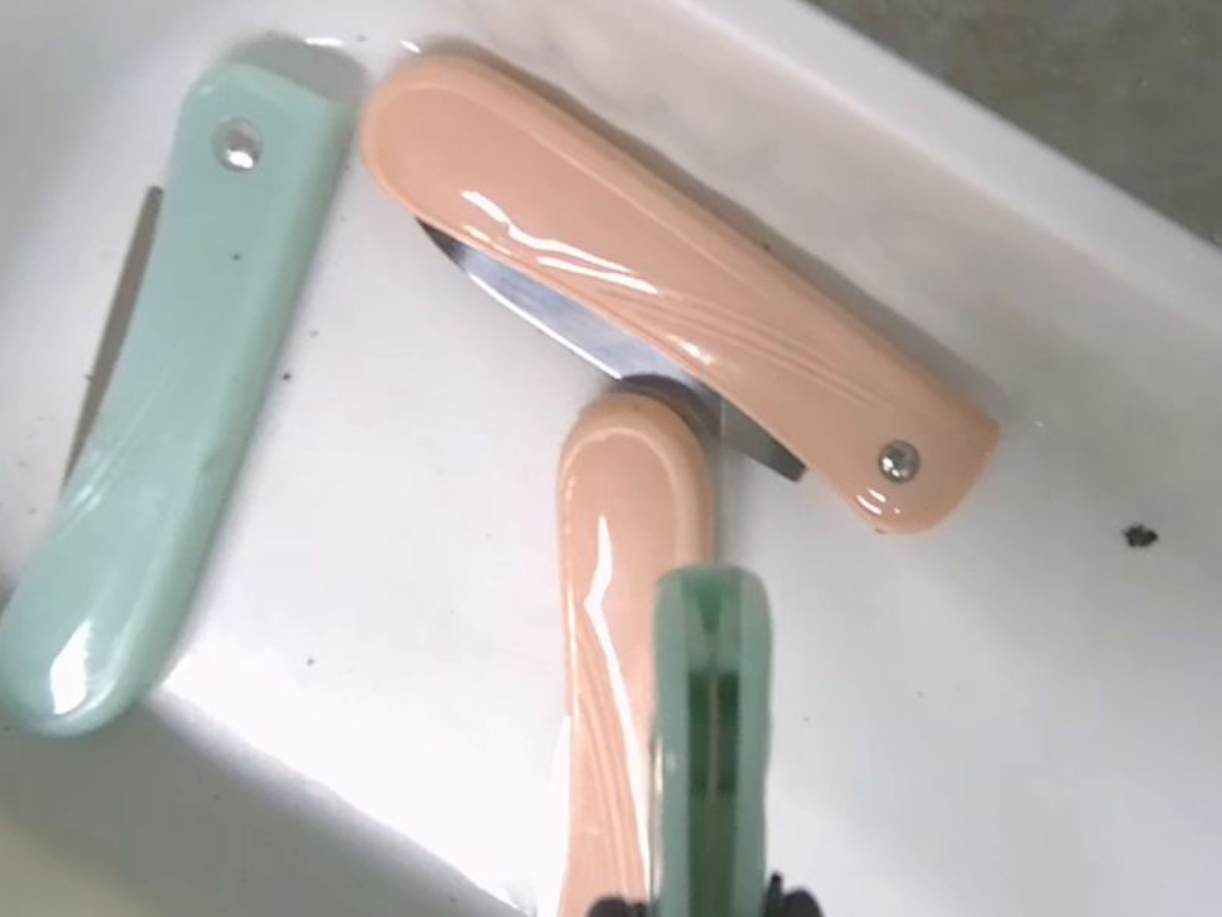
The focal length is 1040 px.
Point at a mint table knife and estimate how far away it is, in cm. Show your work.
Location: (80, 644)
Edges: (50, 733), (287, 77)
Apparent size = √((287 − 50)² + (733 − 77)²) = 697 px
True size ≈ 9.5 cm
Distance from the camera = focal length × true size ÷ apparent size = 1040 × 9.5 ÷ 697 = 14.2 cm
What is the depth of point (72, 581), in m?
0.151
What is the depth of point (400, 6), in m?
0.142
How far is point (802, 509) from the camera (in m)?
0.154
